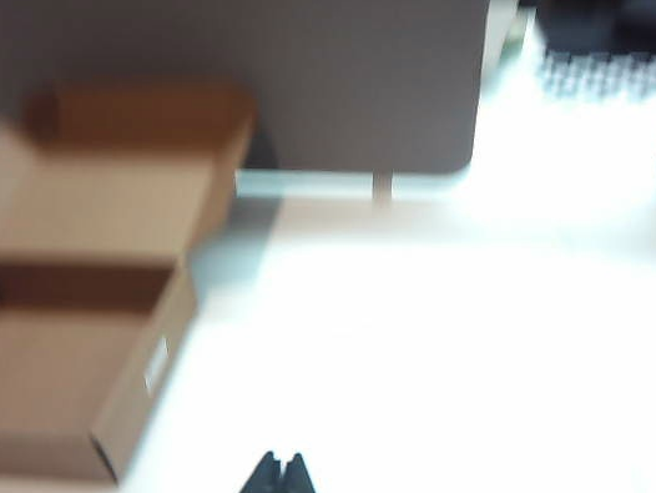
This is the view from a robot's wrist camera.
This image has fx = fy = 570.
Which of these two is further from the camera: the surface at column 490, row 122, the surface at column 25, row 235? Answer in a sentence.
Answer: Checking the surface at column 490, row 122 against the surface at column 25, row 235, the farther from the camera turns out to be the surface at column 490, row 122.
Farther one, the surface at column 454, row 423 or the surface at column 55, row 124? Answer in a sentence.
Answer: Between the surface at column 454, row 423 and the surface at column 55, row 124, the greater distance from the camera belongs to the surface at column 55, row 124.
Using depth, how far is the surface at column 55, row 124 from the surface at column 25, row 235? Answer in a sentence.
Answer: The estimated distance from the surface at column 25, row 235 to the surface at column 55, row 124 is 171 millimetres.
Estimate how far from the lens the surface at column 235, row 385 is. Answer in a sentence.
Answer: The distance from the camera to the surface at column 235, row 385 is 469 millimetres.
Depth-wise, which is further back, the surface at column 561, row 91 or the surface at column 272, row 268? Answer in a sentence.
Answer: In terms of distance to the camera, between the surface at column 561, row 91 and the surface at column 272, row 268 the larger belongs to the surface at column 561, row 91.
